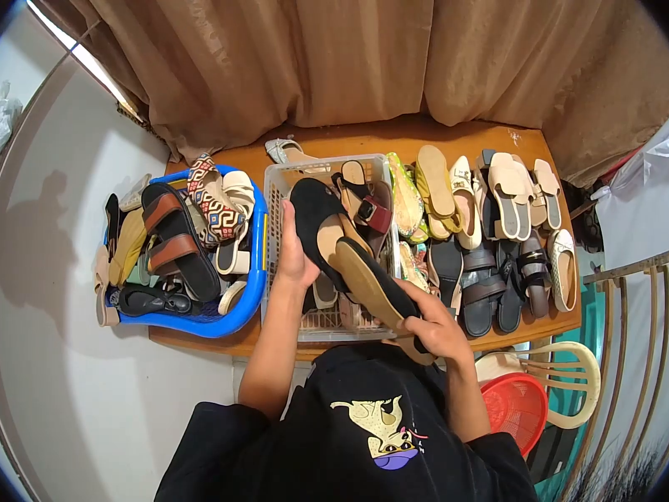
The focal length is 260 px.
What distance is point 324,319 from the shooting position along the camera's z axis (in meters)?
0.683

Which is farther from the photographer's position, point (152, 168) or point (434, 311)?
point (152, 168)

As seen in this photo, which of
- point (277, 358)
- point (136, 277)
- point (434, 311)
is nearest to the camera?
point (434, 311)

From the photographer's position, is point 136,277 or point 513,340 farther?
point 513,340

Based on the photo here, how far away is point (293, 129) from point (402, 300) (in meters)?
0.718

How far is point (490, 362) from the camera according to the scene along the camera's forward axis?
874 mm

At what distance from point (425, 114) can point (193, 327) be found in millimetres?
944

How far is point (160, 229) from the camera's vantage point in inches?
17.63

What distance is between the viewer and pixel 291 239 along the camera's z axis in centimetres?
36.9

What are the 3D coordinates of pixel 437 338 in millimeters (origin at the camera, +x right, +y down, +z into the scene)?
(133, 113, 300)

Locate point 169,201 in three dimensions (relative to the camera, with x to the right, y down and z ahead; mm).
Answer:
(-329, -99, 432)

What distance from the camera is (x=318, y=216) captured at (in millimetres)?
378

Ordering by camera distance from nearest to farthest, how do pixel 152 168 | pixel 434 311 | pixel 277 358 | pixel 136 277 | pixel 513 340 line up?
pixel 434 311, pixel 277 358, pixel 136 277, pixel 513 340, pixel 152 168

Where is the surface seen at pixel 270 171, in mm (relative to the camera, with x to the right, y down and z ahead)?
(-167, -209, 639)

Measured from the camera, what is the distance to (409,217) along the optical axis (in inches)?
23.38

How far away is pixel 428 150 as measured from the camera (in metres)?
0.640

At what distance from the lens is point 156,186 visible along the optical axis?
1.430ft

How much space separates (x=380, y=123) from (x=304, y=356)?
0.765 meters

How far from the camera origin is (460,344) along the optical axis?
0.308 metres

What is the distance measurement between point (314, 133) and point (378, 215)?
1.423 ft

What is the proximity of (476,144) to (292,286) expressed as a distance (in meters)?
0.771

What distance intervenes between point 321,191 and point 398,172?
0.323 meters

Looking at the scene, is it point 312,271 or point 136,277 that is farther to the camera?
point 136,277
